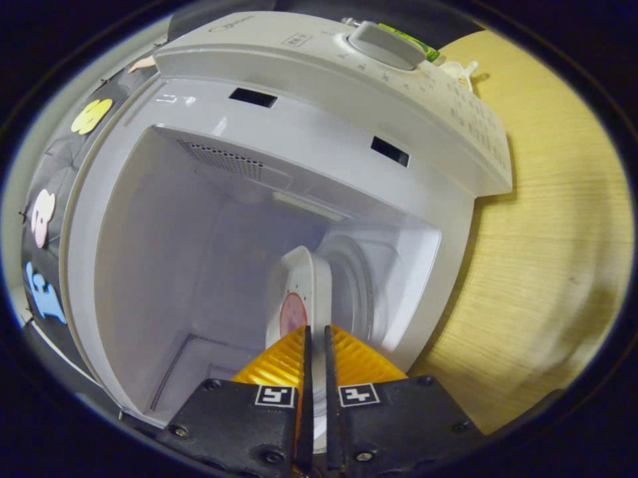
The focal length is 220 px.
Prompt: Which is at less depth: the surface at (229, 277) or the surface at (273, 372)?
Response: The surface at (273, 372).

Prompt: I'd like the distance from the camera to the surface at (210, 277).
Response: 0.326 metres.

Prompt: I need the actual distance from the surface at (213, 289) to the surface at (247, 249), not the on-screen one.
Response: 0.102 metres.

